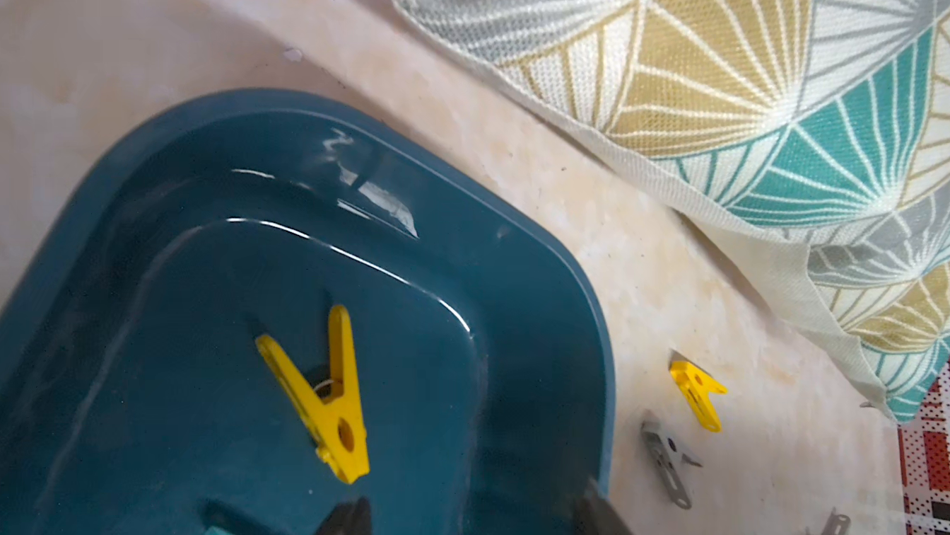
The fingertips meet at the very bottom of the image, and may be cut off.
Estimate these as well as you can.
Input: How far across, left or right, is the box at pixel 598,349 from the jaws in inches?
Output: Probably 1.8 in to the right.
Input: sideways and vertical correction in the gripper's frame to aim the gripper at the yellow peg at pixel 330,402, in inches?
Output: You'd move 1.8 in to the left and 1.0 in down.
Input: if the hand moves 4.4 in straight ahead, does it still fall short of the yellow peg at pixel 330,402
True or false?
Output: False.
